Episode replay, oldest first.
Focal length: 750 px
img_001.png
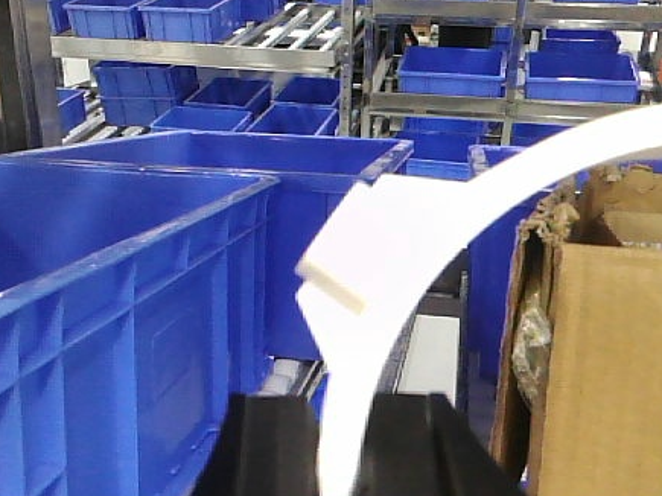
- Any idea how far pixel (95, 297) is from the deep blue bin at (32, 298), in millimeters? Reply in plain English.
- The Euclidean distance from pixel (95, 297) to the deep blue bin at (32, 298) measures 59 mm.
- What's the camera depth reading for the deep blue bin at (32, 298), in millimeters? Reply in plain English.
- The distance from the camera to the deep blue bin at (32, 298) is 274 mm.
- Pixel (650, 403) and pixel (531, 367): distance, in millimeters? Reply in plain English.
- Pixel (650, 403) and pixel (531, 367) are 46 mm apart.
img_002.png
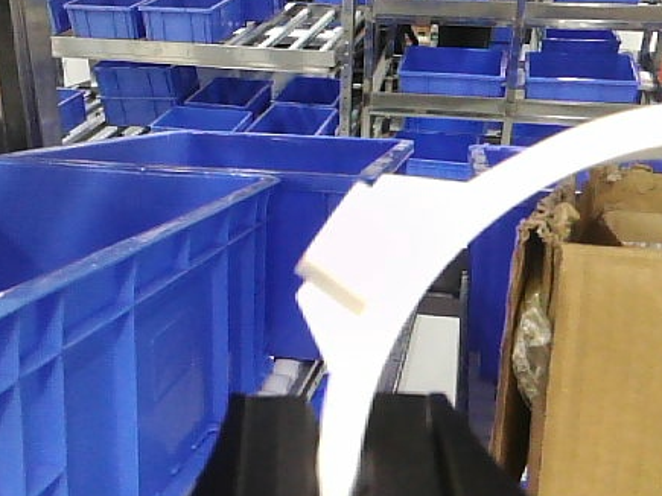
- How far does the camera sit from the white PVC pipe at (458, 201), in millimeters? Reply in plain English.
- Judging by eye, the white PVC pipe at (458, 201) is 104 mm from the camera.
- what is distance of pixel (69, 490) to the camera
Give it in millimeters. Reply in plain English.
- In this image, the depth of pixel (69, 490) is roughly 331 mm.
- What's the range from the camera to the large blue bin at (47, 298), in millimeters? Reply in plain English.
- The distance between the lens and the large blue bin at (47, 298) is 290 mm.
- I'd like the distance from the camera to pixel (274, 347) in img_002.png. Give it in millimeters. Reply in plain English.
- Seen from the camera, pixel (274, 347) in img_002.png lies at a depth of 667 mm.
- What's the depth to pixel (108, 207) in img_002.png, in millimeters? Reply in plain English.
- Pixel (108, 207) in img_002.png sits 634 mm from the camera.
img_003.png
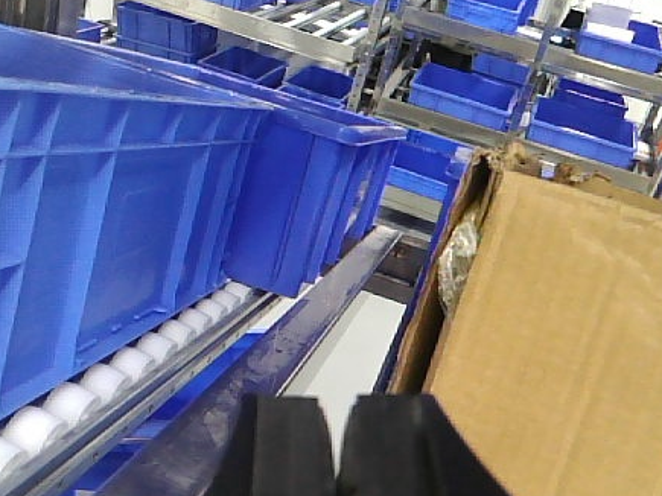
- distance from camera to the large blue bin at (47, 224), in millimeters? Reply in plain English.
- The range from the camera to the large blue bin at (47, 224) is 367 mm.
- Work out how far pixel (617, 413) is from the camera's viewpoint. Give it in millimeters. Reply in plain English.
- The range from the camera to pixel (617, 413) is 336 mm.
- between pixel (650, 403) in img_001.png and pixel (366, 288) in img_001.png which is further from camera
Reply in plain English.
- Of pixel (650, 403) in img_001.png and pixel (366, 288) in img_001.png, the one farther from the camera is pixel (650, 403) in img_001.png.
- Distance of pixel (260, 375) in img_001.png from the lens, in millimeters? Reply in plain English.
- Judging by eye, pixel (260, 375) in img_001.png is 620 mm from the camera.
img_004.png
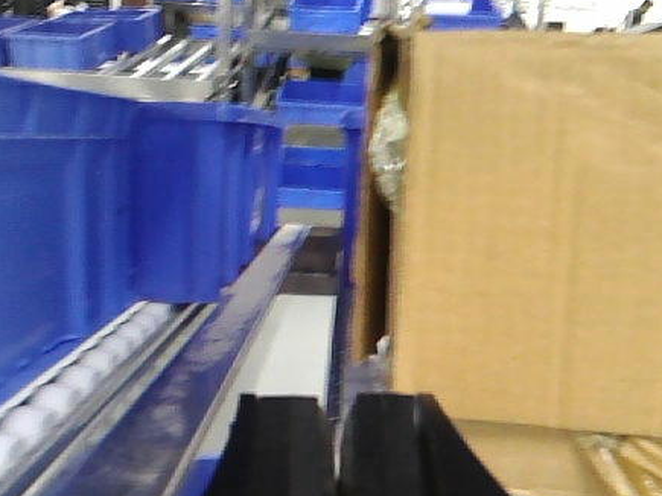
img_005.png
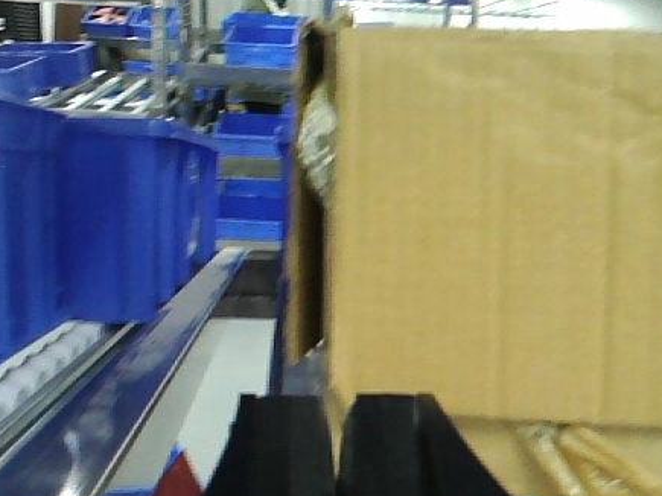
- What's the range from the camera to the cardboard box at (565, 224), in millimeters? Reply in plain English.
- Looking through the camera, the cardboard box at (565, 224) is about 303 mm away.
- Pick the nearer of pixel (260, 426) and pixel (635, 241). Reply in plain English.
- Between pixel (635, 241) and pixel (260, 426), the nearer to the camera turns out to be pixel (260, 426).
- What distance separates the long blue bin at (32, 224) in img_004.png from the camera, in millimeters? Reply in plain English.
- The depth of the long blue bin at (32, 224) in img_004.png is 423 mm.
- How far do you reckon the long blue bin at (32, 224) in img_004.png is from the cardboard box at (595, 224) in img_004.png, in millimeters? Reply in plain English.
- Straight-line distance, the long blue bin at (32, 224) in img_004.png to the cardboard box at (595, 224) in img_004.png: 295 mm.
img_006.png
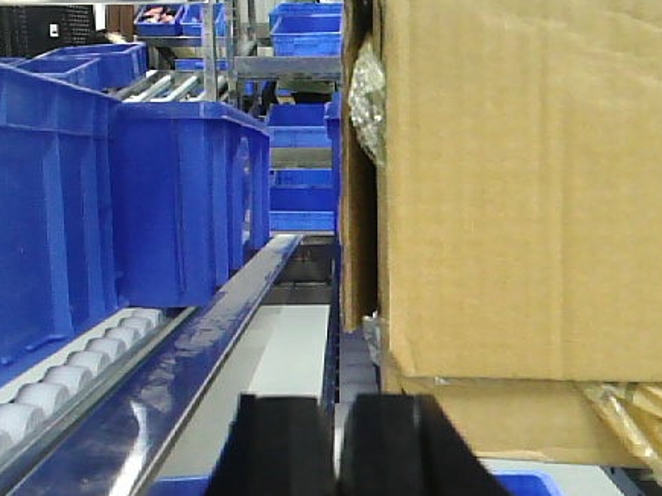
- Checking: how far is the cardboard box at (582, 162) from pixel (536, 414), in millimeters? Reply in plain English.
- The 3D distance between the cardboard box at (582, 162) and pixel (536, 414) comes to 103 mm.
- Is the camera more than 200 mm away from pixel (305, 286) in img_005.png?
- yes
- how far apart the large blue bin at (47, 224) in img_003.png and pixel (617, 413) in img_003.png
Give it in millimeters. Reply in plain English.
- Going straight from the large blue bin at (47, 224) in img_003.png to pixel (617, 413) in img_003.png covers 276 mm.
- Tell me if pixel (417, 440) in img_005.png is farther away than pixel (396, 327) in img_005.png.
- no
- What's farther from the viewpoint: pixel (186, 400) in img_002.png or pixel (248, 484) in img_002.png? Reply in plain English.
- Depth comparison of pixel (186, 400) in img_002.png and pixel (248, 484) in img_002.png: the farther is pixel (186, 400) in img_002.png.
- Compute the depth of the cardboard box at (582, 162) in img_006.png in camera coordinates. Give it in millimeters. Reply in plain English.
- The distance from the camera to the cardboard box at (582, 162) in img_006.png is 291 mm.
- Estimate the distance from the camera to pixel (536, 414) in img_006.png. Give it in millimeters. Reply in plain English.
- The camera sees pixel (536, 414) in img_006.png at a depth of 308 mm.
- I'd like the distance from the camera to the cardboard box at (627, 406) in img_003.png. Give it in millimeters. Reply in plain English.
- The cardboard box at (627, 406) in img_003.png appears at a camera distance of 335 mm.
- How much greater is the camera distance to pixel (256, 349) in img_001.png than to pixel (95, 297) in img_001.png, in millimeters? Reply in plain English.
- Relative to the camera, pixel (256, 349) in img_001.png is deeper than pixel (95, 297) in img_001.png by 276 mm.
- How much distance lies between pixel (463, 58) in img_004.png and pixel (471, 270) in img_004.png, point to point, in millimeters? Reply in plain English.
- The distance from pixel (463, 58) in img_004.png to pixel (471, 270) in img_004.png is 85 mm.
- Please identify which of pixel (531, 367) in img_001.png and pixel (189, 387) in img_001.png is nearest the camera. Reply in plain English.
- Out of pixel (531, 367) in img_001.png and pixel (189, 387) in img_001.png, closest to the camera is pixel (531, 367) in img_001.png.
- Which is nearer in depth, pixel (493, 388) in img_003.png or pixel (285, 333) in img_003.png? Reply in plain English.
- Between pixel (493, 388) in img_003.png and pixel (285, 333) in img_003.png, the one that comes first in depth is pixel (493, 388) in img_003.png.
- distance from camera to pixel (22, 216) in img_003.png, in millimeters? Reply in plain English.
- Along the camera's viewing axis, pixel (22, 216) in img_003.png is 336 mm out.
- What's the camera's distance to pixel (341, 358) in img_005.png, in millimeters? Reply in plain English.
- The estimated depth of pixel (341, 358) in img_005.png from the camera is 311 mm.
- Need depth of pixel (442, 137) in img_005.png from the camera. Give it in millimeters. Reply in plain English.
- Along the camera's viewing axis, pixel (442, 137) in img_005.png is 304 mm out.
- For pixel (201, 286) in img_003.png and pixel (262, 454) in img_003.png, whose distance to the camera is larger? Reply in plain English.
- Of the pair pixel (201, 286) in img_003.png and pixel (262, 454) in img_003.png, the one farther out is pixel (201, 286) in img_003.png.
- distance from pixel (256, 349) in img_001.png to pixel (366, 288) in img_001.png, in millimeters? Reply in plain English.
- The segment joining pixel (256, 349) in img_001.png and pixel (366, 288) in img_001.png has a length of 512 mm.
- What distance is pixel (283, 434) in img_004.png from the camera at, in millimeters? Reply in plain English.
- The photo places pixel (283, 434) in img_004.png at a depth of 102 mm.
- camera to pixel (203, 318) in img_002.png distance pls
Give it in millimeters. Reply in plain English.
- The camera depth at pixel (203, 318) in img_002.png is 481 mm.
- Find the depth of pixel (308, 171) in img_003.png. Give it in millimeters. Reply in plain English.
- From where the picture was taken, pixel (308, 171) in img_003.png is about 678 mm away.
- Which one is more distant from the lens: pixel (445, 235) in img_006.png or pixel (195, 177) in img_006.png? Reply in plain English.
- From the camera's viewpoint, the farther of pixel (445, 235) in img_006.png and pixel (195, 177) in img_006.png is pixel (195, 177) in img_006.png.
